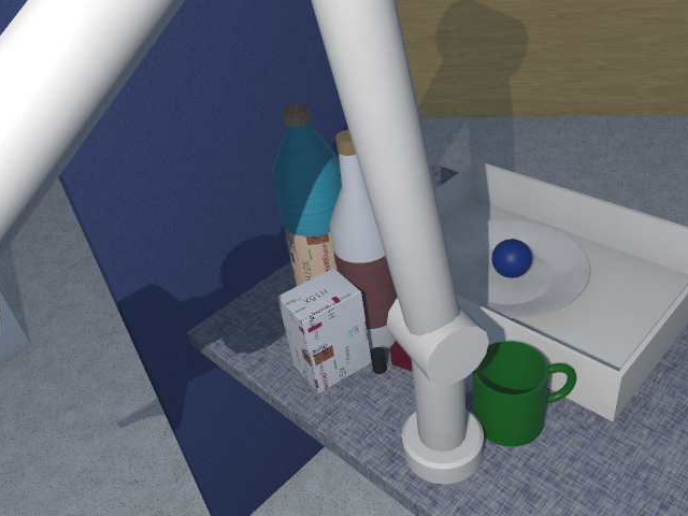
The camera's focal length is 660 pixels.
### farther from camera: the cap near 378,360 than the surface at 2,366? Return JSON.
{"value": false}

### farther from camera: the bottle near 306,194 than the surface at 596,180? Return JSON.
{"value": false}

### farther from camera: the mug near 515,377 than the surface at 628,269? Return JSON.
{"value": false}

